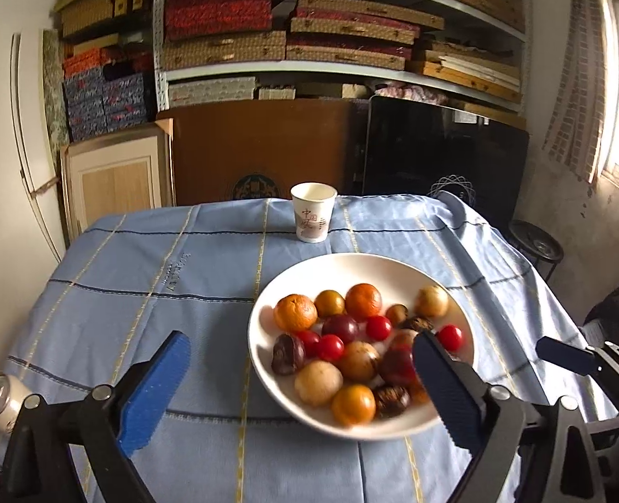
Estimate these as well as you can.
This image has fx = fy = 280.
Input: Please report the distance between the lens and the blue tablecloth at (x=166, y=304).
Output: 0.35 metres
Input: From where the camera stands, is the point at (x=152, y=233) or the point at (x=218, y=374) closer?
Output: the point at (x=218, y=374)
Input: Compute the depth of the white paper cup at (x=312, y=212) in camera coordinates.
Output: 0.45 metres
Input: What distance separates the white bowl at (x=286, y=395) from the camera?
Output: 0.24 metres
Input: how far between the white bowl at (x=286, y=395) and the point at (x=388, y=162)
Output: 1.16 metres
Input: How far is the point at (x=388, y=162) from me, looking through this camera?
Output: 1.20 metres
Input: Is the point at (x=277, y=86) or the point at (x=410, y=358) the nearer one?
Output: the point at (x=410, y=358)
